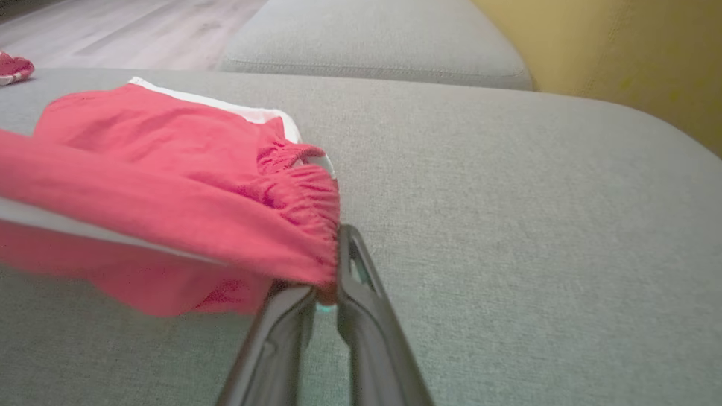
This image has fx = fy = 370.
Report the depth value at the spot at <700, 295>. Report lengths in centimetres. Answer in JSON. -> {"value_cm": 23.6}
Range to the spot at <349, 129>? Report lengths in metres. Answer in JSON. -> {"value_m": 0.334}
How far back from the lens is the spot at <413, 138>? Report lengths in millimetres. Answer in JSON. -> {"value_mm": 332}
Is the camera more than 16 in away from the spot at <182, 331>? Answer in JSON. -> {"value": false}
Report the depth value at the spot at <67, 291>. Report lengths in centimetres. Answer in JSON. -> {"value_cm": 19.0}
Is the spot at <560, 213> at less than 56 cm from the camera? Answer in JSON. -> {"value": true}
